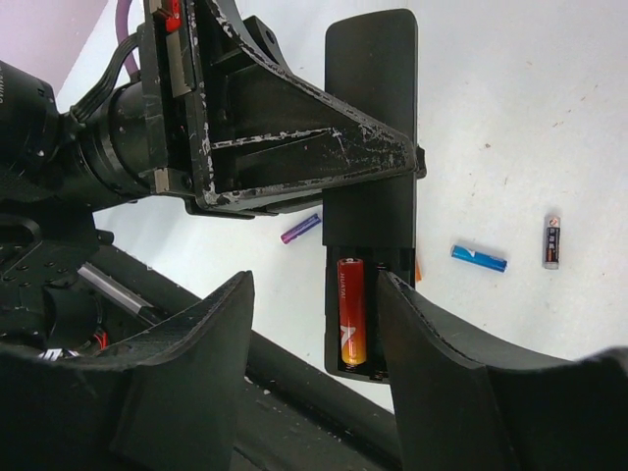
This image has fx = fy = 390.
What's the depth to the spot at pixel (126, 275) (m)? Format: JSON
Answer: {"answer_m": 0.452}
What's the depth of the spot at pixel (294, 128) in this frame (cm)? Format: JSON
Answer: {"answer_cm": 15.5}
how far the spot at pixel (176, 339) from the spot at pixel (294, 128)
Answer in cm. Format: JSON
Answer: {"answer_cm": 9.9}
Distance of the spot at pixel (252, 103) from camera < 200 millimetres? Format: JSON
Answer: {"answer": true}
